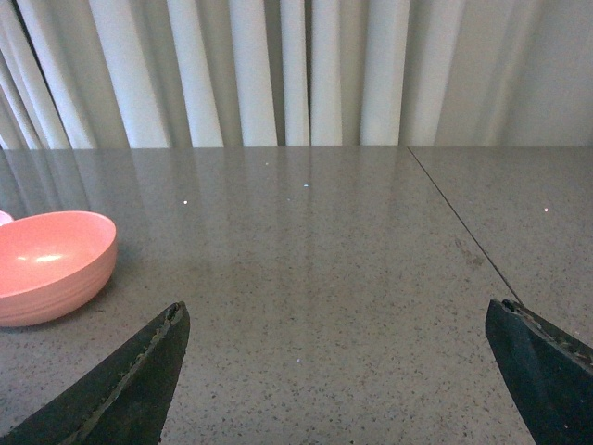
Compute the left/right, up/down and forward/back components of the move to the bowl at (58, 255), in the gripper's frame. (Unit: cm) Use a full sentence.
Shift 25.5 cm to the left, 14.6 cm down and 23.7 cm forward.
